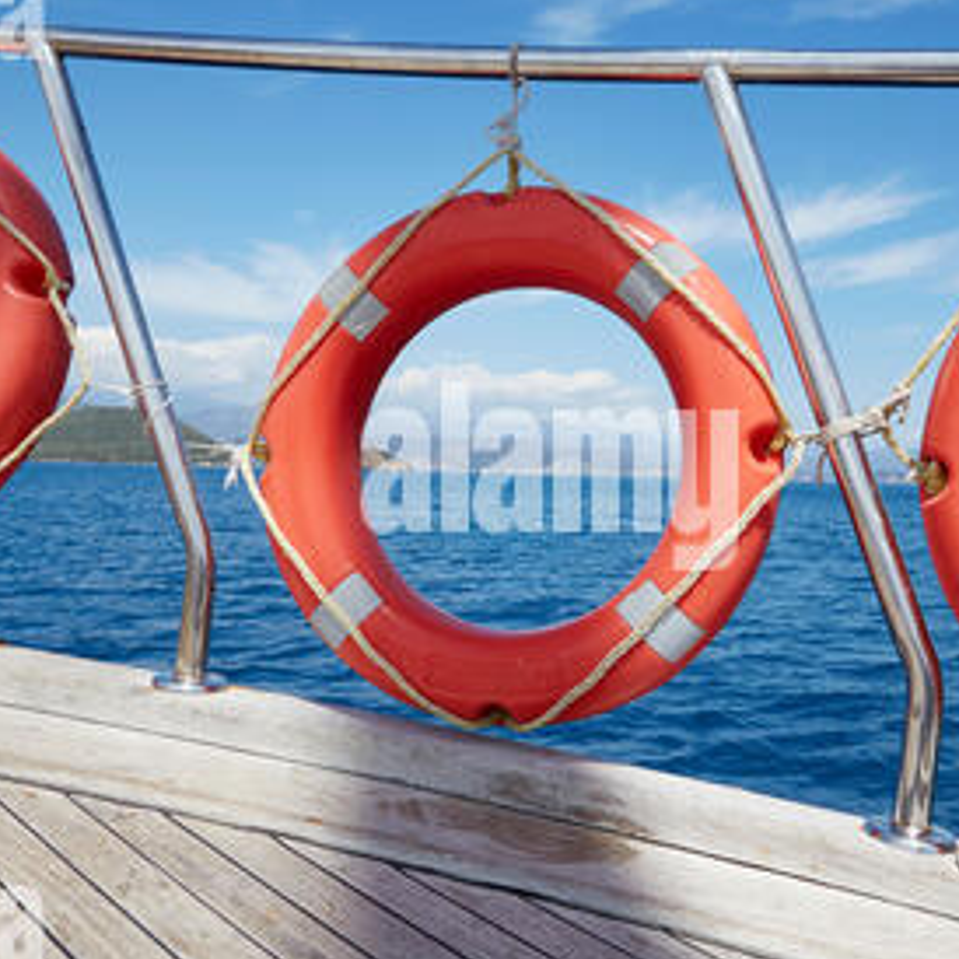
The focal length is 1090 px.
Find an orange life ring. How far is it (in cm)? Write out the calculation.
Pixel: (355, 379)
Opposite edges: (453, 715), (579, 211)
Apparent size = √((579 − 453)² + (715 − 211)²) = 520 px
True size ≈ 74.5 cm
Distance from the camera = focal length × true size ÷ apparent size = 1090 × 74.5 ÷ 520 = 156.2 cm
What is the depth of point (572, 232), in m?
1.537
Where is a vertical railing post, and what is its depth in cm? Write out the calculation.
Pixel: (852, 477)
Opposite edges: (726, 71), (950, 848)
Apparent size = √((950 − 726)² + (848 − 71)²) = 809 px
True size ≈ 101.4 cm
Distance from the camera = focal length × true size ÷ apparent size = 1090 × 101.4 ÷ 809 = 136.6 cm
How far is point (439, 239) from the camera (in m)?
1.580
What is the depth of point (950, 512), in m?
1.371
